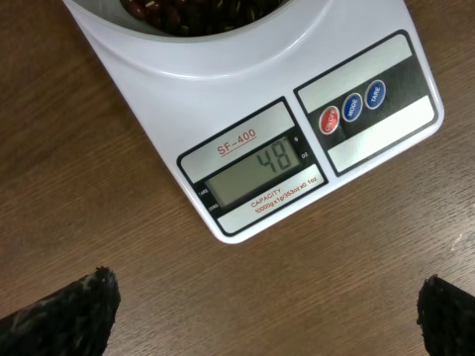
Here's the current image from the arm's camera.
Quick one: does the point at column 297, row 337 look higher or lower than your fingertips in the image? lower
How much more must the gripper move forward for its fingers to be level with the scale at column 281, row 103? 0.102 meters
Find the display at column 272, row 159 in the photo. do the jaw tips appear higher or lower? lower
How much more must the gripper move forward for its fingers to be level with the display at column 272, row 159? 0.096 meters
